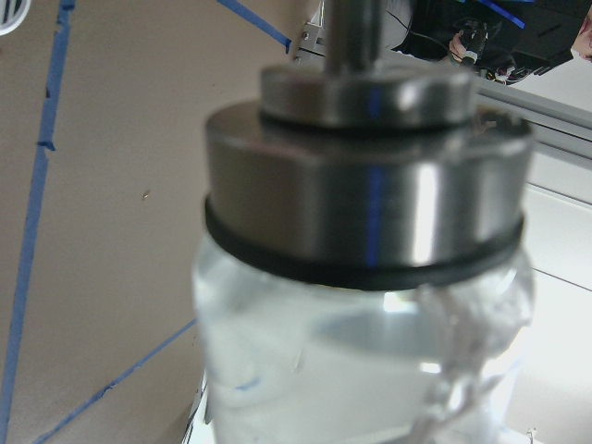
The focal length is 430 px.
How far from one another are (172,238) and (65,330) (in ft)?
0.465

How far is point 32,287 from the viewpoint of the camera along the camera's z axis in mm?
290

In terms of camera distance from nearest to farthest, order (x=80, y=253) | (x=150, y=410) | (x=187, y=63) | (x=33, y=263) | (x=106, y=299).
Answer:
1. (x=33, y=263)
2. (x=80, y=253)
3. (x=187, y=63)
4. (x=106, y=299)
5. (x=150, y=410)

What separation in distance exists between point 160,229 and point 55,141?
0.564 feet

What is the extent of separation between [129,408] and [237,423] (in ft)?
1.053

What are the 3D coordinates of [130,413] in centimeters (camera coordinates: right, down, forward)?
(-20.5, 23.9, 52.7)

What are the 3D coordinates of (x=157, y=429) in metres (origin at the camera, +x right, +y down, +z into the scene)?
(-0.209, 0.314, 0.641)

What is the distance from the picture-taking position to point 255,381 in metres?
0.262

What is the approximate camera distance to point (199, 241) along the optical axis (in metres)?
0.525

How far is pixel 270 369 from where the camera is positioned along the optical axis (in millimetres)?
261

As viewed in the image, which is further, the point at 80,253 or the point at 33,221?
the point at 80,253

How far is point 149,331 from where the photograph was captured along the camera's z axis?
48.9cm

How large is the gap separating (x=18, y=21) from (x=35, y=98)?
2.18 inches

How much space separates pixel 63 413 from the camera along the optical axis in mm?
385

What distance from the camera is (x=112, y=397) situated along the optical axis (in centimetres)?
46.4

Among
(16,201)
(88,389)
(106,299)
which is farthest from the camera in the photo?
(88,389)

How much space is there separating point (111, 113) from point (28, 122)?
66 mm

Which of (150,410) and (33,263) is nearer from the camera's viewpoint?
(33,263)

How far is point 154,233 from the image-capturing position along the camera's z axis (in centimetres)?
41.5

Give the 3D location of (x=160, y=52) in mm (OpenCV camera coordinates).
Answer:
(-103, -127, 322)

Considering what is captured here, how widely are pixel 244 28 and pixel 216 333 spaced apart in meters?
0.299

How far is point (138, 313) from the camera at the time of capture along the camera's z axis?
0.446 metres
